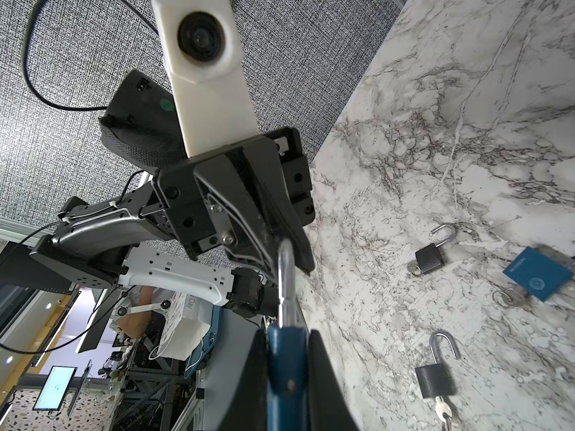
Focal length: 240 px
What's the depth to pixel <533, 40>, in mm? Leave out the unit.
305
What's the depth to pixel <337, 63>, in mm? Leave out the unit.
687
What's the depth to pixel <306, 43>, in mm? Leave out the unit.
645
What's the depth to pixel <308, 344>, in mm? Leave out the unit.
82
What's the depth to pixel <323, 391>, in mm? Leave out the unit.
66
What's the depth to pixel <535, 29>, in mm? Leave out the unit.
307
